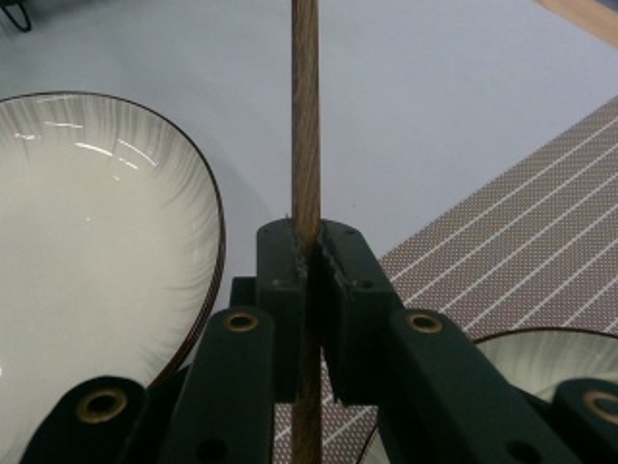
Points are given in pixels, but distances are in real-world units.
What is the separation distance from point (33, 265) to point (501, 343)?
208 mm

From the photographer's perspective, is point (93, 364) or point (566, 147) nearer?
point (93, 364)

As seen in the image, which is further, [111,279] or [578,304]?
[578,304]

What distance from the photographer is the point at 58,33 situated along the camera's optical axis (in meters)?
0.294

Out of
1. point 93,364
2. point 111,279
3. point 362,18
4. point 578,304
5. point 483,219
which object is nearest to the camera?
point 93,364

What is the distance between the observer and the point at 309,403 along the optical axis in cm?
8.5

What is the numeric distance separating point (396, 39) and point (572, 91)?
12.2 cm

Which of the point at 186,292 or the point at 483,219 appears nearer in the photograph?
the point at 186,292

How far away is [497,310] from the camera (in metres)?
0.209

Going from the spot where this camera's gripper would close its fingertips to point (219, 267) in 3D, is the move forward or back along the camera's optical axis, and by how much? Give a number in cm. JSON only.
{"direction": "forward", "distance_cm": 5.1}

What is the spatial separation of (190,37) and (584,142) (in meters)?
0.270

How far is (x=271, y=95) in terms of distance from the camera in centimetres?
27.4

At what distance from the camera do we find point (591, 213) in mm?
243

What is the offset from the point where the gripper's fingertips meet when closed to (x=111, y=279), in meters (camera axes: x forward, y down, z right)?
(0.075, 0.016, -0.091)

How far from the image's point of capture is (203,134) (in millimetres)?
253

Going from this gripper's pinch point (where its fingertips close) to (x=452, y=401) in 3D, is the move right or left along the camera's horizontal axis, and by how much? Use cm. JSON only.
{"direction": "right", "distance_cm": 2.0}

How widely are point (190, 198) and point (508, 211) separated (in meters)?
0.171

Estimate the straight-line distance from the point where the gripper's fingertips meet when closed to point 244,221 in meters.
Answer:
0.116

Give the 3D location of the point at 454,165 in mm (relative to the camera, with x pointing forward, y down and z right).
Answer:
(254, -39, 84)

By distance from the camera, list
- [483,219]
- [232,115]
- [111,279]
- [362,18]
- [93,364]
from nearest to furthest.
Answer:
1. [93,364]
2. [111,279]
3. [483,219]
4. [232,115]
5. [362,18]

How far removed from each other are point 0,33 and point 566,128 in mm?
398

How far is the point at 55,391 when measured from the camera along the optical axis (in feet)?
0.529

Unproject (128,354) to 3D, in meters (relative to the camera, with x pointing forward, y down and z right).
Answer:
(0.168, 0.051, -0.075)

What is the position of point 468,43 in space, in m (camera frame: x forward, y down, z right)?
(0.315, -0.137, 0.115)

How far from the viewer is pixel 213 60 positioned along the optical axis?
28.8 cm

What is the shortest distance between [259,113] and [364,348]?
0.216 meters

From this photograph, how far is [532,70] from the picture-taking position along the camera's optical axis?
30.3 centimetres
